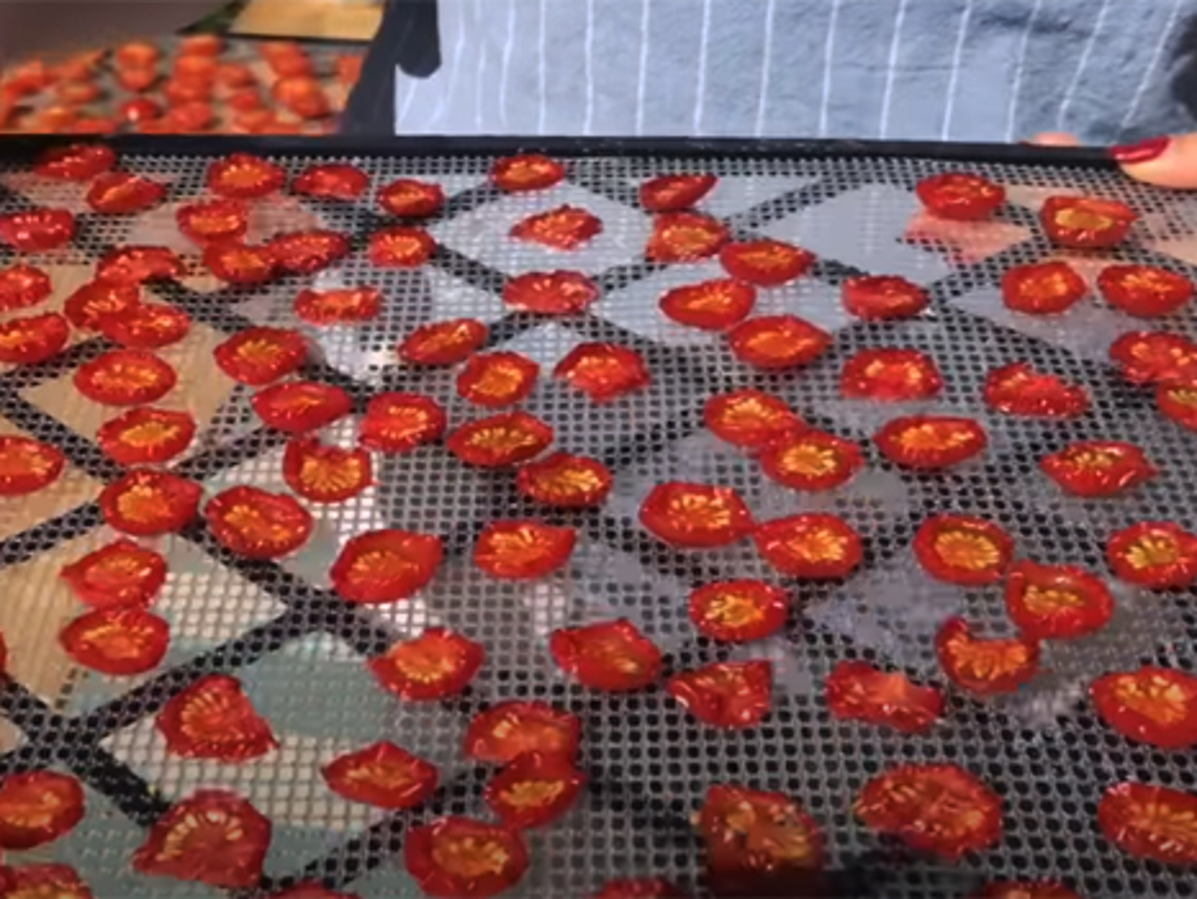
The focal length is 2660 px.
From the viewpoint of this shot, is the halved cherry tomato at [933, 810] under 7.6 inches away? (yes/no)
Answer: no
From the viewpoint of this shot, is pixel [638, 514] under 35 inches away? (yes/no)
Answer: yes
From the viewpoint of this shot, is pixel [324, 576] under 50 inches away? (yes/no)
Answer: yes
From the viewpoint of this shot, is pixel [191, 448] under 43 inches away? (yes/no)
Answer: yes
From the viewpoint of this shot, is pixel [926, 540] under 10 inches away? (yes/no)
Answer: no
